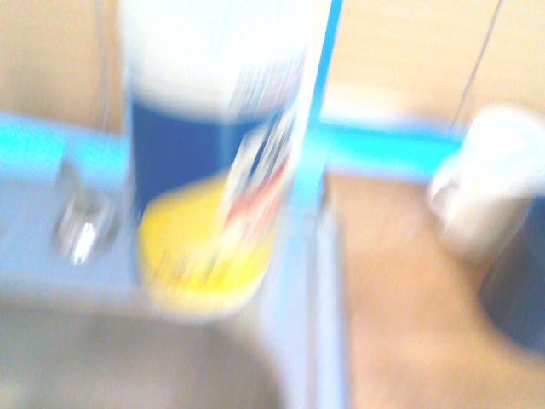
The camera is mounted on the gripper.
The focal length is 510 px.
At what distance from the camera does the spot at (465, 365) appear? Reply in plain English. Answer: Roughly 36.8 cm.
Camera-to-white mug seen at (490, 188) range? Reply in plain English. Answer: It's 40.7 cm away.
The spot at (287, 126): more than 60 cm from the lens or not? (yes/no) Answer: No
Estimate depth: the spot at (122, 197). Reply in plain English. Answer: Estimated at 44.3 cm.
